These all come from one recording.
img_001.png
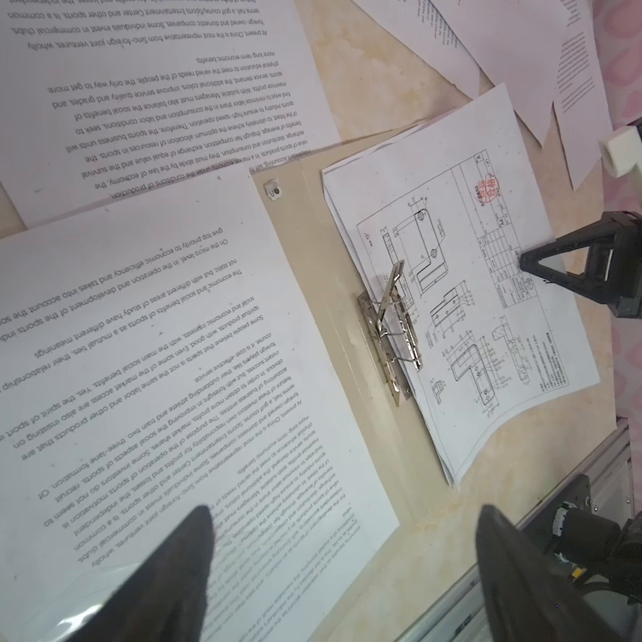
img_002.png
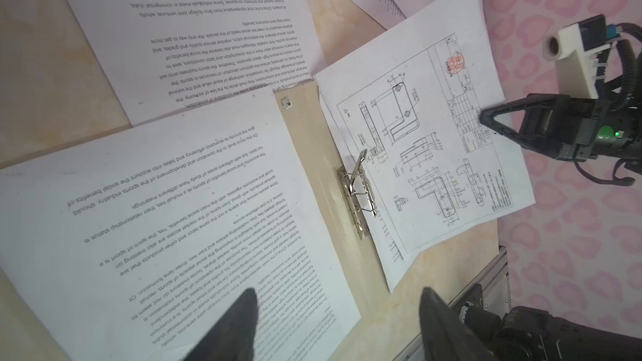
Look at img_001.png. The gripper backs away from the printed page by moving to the left.
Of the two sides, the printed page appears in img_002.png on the left.
